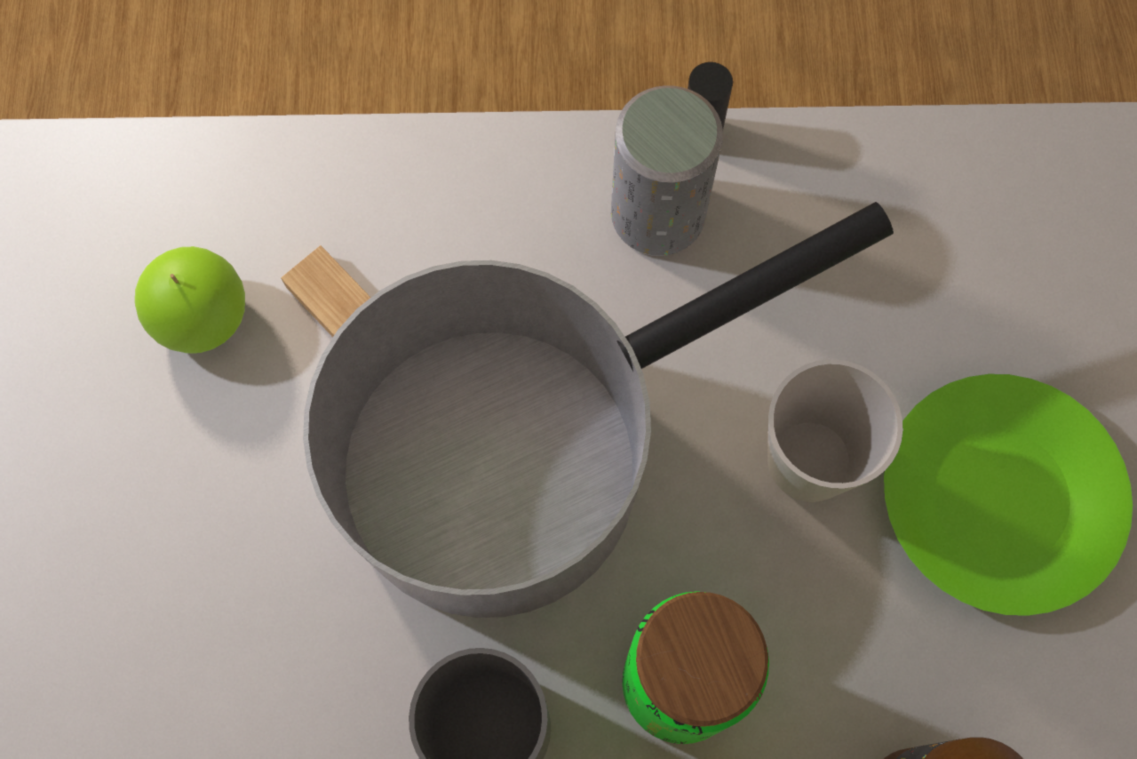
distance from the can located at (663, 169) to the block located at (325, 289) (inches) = 9.7
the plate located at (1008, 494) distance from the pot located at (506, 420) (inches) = 13.0
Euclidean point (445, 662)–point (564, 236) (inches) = 12.8
